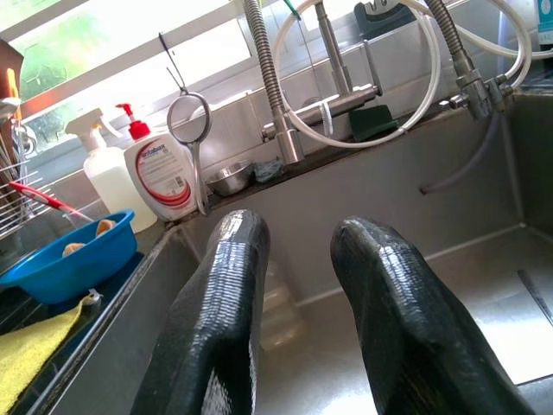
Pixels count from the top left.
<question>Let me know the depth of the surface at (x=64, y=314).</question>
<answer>0.366 m.</answer>
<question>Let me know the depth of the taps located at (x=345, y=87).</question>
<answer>0.491 m.</answer>
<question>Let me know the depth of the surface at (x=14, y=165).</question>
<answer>0.518 m.</answer>
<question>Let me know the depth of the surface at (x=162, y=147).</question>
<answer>0.515 m.</answer>
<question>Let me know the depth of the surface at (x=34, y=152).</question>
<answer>0.608 m.</answer>
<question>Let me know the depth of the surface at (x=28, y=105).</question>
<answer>0.564 m.</answer>
